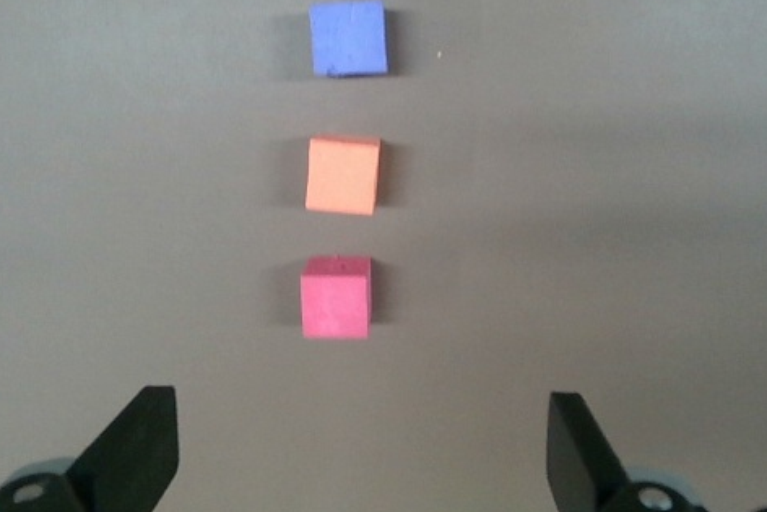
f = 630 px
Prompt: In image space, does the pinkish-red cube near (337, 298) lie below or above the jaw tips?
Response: Above

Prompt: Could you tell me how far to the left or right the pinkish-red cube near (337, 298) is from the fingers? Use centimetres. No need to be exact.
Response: 5 centimetres to the left

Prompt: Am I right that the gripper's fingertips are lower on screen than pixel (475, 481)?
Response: No

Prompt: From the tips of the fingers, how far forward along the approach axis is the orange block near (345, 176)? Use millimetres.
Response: 398 millimetres

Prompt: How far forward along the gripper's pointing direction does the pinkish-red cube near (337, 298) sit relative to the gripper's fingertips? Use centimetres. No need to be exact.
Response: 40 centimetres

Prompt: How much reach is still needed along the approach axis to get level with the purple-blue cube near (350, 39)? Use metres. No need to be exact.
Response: 0.38 metres

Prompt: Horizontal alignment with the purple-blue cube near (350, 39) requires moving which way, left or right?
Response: Left

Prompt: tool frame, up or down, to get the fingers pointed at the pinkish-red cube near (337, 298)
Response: Down

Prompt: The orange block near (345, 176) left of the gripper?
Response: Yes

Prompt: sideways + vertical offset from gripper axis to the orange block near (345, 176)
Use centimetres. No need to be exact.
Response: 4 centimetres to the left / 4 centimetres up

